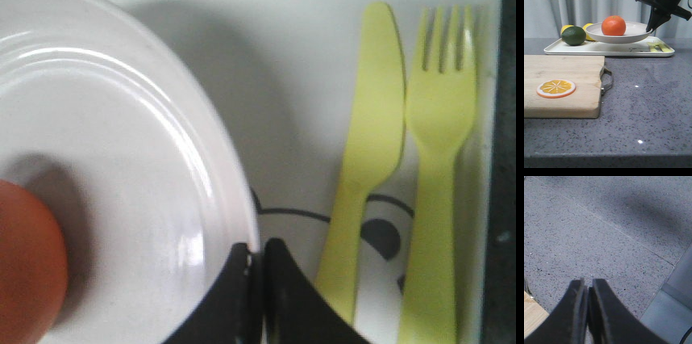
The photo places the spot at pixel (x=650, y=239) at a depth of 0.478 m.
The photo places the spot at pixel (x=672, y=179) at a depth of 0.653 m.
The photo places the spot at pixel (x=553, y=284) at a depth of 0.361 m.
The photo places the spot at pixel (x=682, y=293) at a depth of 1.410 m.
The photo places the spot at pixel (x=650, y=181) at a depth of 0.623 m.
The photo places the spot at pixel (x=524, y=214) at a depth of 0.439 m.
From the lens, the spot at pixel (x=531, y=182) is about 0.509 m away.
